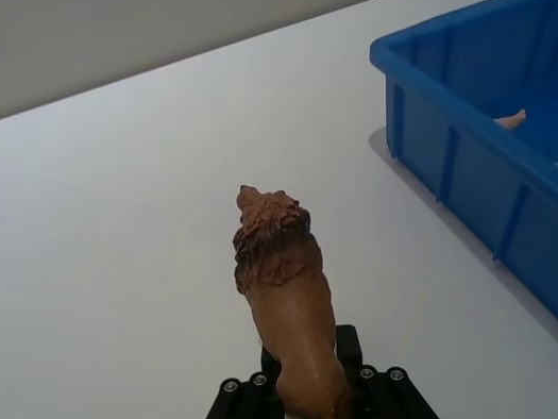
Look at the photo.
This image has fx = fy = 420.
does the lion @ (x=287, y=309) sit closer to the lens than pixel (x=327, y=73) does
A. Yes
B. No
A
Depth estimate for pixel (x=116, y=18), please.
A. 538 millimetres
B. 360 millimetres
B
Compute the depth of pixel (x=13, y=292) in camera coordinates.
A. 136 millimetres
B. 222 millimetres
B
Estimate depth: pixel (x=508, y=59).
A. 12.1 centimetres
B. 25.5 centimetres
B
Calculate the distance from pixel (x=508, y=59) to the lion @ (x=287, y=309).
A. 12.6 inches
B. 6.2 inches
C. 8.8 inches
C
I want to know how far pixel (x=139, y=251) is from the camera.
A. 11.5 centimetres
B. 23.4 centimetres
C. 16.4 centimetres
B
